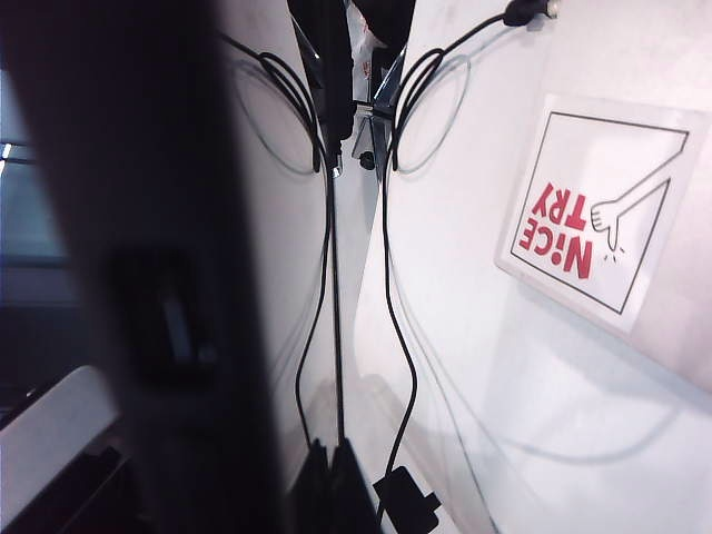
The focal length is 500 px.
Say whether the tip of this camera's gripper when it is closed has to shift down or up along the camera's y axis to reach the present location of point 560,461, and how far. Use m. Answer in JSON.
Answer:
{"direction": "down", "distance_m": 0.064}

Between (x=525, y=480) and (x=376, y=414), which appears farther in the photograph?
(x=376, y=414)

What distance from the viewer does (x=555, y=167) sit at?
10.06 inches

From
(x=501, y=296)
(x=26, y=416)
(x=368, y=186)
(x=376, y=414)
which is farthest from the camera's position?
(x=368, y=186)

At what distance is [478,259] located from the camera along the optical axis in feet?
1.080

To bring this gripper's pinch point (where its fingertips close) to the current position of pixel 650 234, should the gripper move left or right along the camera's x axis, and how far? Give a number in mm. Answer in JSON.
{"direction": "right", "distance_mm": 126}

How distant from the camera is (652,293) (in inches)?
8.09

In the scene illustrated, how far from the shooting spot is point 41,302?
315.0cm

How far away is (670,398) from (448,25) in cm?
30.0

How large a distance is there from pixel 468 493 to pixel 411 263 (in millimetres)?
174

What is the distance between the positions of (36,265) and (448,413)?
3.569 meters

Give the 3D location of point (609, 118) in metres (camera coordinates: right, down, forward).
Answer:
(0.110, -0.065, 0.227)

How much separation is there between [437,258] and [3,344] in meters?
3.425

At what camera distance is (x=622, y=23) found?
0.221m

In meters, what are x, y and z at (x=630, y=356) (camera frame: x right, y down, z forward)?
(0.120, 0.041, 0.229)

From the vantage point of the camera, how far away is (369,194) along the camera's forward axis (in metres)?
1.957

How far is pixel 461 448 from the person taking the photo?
342mm

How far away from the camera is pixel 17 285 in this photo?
10.329 feet

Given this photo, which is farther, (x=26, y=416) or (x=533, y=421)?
(x=533, y=421)

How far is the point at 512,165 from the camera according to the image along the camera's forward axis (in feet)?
1.011

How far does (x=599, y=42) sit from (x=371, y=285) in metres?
0.297

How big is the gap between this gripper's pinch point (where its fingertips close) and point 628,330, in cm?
17.1

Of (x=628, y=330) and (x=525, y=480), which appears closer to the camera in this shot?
(x=628, y=330)

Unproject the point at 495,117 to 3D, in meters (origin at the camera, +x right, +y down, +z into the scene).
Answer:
(0.086, -0.096, 0.329)

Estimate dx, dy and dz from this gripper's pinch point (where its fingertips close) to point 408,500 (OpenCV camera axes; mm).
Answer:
(46, 149, 307)

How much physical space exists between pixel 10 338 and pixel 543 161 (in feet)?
11.623

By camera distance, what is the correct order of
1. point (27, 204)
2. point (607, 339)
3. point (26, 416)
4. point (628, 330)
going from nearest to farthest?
1. point (26, 416)
2. point (628, 330)
3. point (607, 339)
4. point (27, 204)
